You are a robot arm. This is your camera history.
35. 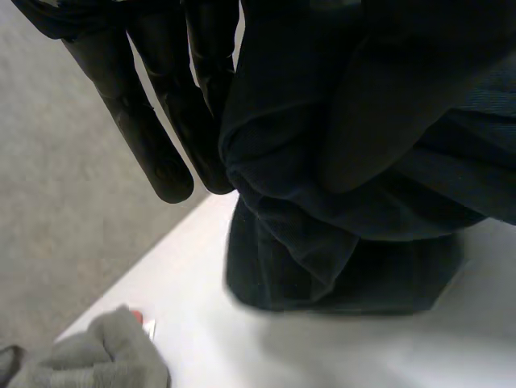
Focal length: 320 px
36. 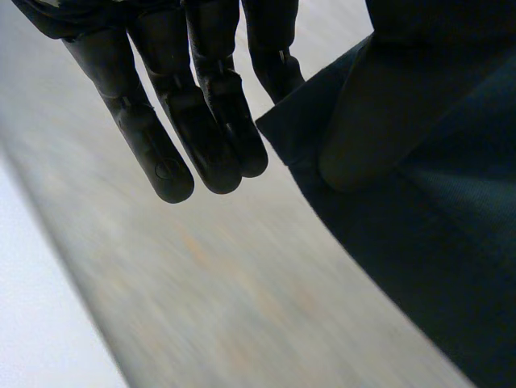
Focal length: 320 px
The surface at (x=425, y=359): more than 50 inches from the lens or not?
No.
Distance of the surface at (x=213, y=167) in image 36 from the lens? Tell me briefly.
The camera is 5.0 inches from the surface at (x=213, y=167) in image 36.
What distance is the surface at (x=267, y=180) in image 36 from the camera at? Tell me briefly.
The camera is 22.7 inches from the surface at (x=267, y=180) in image 36.
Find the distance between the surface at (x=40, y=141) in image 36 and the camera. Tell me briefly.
25.0 inches.
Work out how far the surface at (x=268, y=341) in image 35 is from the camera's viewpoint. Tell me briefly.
Around 11.7 inches.
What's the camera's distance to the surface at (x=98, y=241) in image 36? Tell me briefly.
Maybe 23.2 inches.
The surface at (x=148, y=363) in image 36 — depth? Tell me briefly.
The depth is 21.3 inches.
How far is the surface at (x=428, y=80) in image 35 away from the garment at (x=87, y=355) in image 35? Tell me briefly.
approx 15.5 inches
